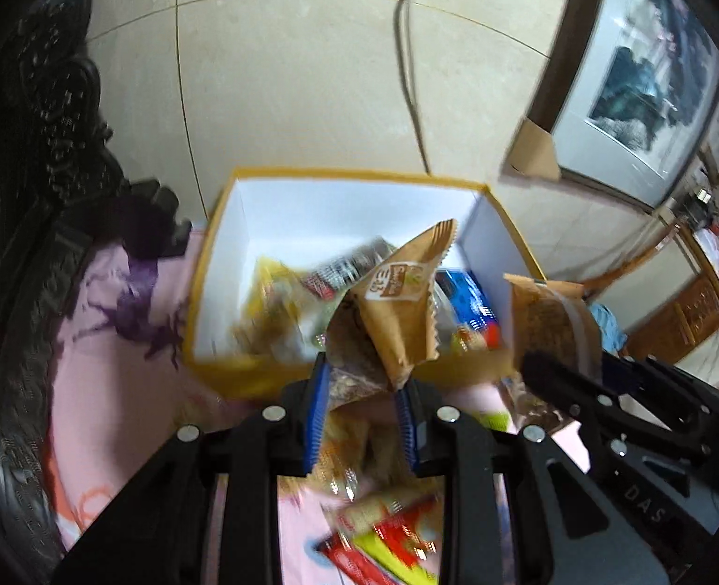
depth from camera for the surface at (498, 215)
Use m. The surface at (498, 215) sits about 0.318 meters away.
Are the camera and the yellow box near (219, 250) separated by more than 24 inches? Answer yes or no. no
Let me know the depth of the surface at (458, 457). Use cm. That's 6.1 centimeters.
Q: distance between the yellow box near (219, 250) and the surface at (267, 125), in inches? Straight line: 7.0 inches.
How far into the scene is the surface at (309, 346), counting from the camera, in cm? The surface at (309, 346) sits about 25.7 centimeters away.
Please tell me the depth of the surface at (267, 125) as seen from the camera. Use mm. Maybe 303 millimeters.
